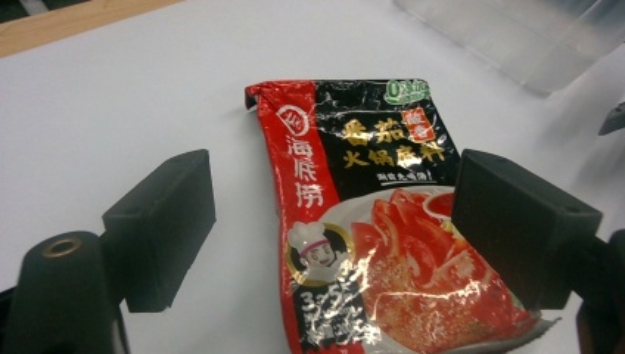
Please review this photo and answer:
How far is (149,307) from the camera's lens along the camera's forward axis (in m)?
0.073

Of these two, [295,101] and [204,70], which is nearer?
[295,101]

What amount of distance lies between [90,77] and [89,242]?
241 millimetres

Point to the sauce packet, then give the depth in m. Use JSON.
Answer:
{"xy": [369, 238], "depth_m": 0.180}

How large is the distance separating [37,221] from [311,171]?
0.164m

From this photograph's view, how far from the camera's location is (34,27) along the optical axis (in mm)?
274

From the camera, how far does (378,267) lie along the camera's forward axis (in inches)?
6.64

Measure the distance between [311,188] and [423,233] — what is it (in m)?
0.073

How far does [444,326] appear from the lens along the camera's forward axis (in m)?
0.157

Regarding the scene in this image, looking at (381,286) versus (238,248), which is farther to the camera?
(238,248)

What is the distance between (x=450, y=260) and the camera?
174mm

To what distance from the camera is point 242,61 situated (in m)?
0.289

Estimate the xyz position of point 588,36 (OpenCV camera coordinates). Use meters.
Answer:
(0.242, -0.124, 0.279)

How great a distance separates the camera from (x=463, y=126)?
0.290 meters

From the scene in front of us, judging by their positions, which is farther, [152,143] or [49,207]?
[152,143]

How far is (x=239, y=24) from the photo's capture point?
1.043 feet

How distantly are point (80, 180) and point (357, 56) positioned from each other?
0.845ft

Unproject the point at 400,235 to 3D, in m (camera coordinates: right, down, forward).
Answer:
(0.050, 0.033, 0.183)
